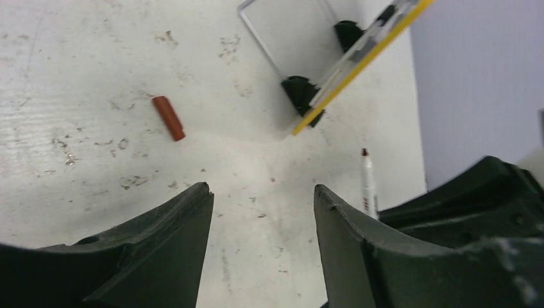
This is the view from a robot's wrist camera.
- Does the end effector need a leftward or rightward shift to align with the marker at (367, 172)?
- right
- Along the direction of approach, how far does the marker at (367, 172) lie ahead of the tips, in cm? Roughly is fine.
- approx. 4 cm
